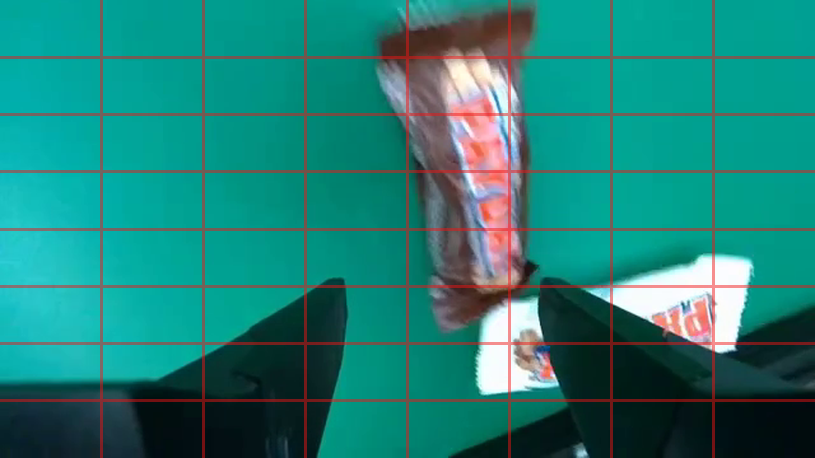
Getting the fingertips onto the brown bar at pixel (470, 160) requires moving 0.9 cm to the right, 3.1 cm up and 2.5 cm forward.
